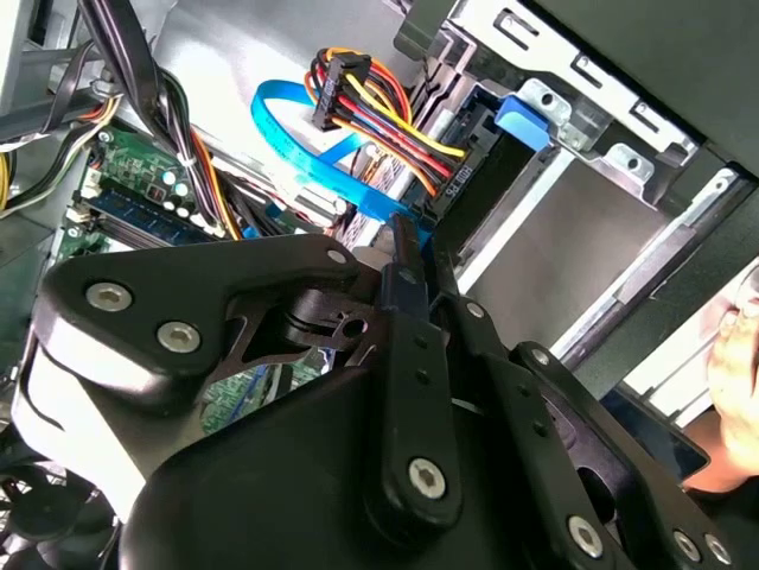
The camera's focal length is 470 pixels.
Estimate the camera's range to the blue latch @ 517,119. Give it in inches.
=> 5 inches.
